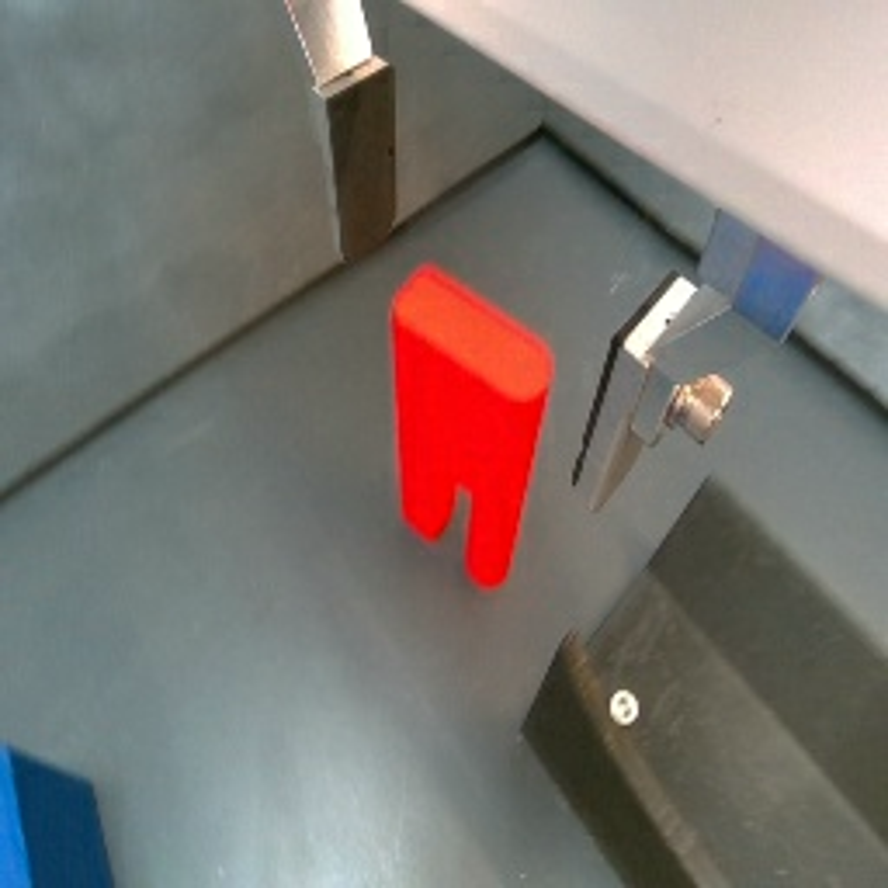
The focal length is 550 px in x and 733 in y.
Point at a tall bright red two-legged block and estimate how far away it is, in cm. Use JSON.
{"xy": [473, 383], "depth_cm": 16.3}
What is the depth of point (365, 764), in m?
0.208
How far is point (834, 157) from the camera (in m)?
0.058
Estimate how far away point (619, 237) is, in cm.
34.0
